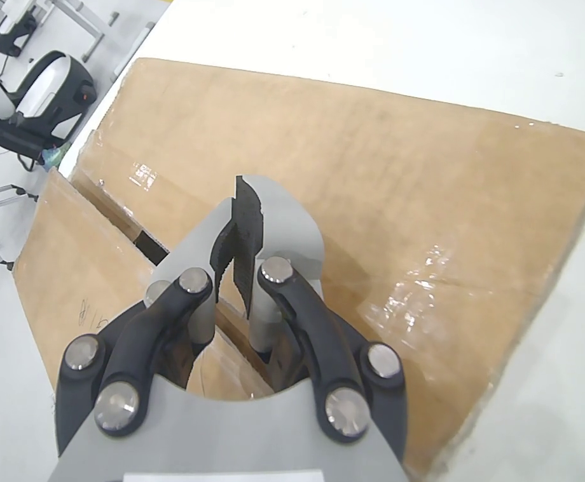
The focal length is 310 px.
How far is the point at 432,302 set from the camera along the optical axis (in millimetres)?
109

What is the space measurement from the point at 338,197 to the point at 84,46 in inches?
111.85

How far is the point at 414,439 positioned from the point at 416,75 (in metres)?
0.306

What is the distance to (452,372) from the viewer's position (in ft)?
0.341

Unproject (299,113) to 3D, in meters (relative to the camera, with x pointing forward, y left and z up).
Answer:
(0.147, -0.003, 0.063)

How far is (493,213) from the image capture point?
4.20 inches

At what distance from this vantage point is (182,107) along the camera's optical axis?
18.8 centimetres

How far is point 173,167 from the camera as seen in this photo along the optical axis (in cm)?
18.0

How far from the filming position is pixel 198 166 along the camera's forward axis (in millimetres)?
170

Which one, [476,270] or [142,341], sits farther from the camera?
[476,270]

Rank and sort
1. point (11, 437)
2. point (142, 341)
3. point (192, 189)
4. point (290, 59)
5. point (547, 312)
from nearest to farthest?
point (142, 341) < point (192, 189) < point (547, 312) < point (290, 59) < point (11, 437)

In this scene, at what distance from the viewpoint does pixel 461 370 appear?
10.3cm

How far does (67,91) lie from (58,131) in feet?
0.973

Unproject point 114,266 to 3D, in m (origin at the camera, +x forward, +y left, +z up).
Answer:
(0.170, 0.105, -0.016)

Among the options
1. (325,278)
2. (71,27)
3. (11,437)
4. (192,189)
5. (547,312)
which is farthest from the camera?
(71,27)

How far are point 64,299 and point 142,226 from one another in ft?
0.251

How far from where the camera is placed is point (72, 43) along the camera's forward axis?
2.038 m

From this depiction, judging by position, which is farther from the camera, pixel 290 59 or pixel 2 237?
pixel 2 237

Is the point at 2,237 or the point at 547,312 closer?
the point at 547,312

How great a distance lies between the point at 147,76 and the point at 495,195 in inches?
9.65

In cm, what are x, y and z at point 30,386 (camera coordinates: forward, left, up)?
(136.1, 128.1, -73.6)

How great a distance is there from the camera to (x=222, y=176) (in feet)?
0.525

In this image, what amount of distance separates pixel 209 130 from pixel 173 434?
15.7 centimetres
